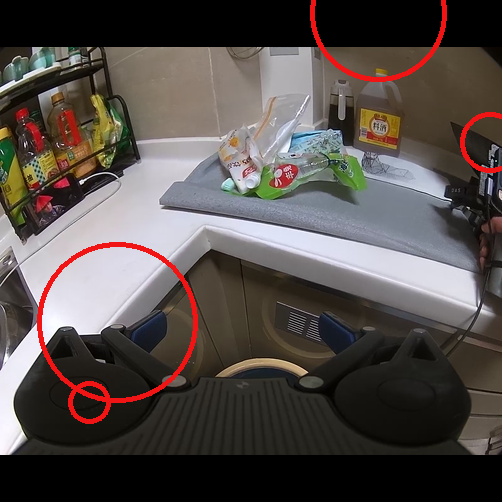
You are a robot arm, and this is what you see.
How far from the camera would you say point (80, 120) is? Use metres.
0.51
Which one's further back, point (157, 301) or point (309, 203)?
point (309, 203)
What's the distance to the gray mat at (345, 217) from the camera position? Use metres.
0.28
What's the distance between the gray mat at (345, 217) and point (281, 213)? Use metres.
0.08
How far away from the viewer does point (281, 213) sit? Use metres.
0.29
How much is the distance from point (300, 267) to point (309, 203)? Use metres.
0.10
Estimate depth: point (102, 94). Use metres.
0.48
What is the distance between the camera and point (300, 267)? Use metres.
0.27
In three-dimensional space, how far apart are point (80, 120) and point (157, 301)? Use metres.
0.70
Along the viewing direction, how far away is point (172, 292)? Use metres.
0.31
